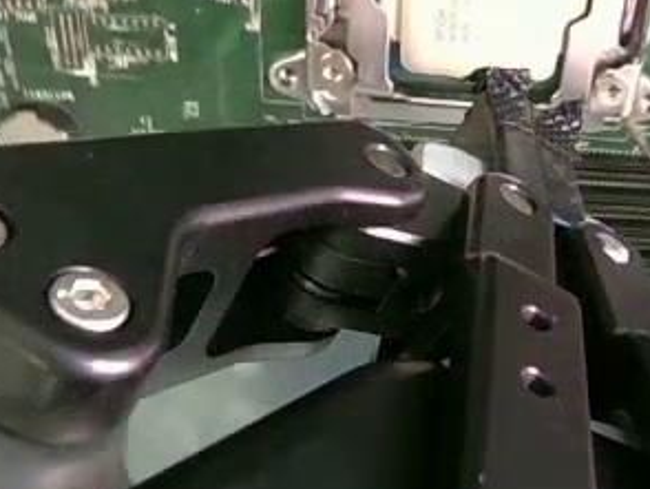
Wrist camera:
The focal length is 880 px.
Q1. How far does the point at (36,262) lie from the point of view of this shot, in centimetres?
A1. about 7.6 centimetres

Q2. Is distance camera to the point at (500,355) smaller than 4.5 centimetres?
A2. no

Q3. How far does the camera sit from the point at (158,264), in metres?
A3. about 0.081 metres

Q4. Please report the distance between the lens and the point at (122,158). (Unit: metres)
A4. about 0.092 metres

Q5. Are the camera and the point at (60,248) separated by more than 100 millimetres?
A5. no

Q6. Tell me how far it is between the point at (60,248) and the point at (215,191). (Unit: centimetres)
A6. about 2.0 centimetres

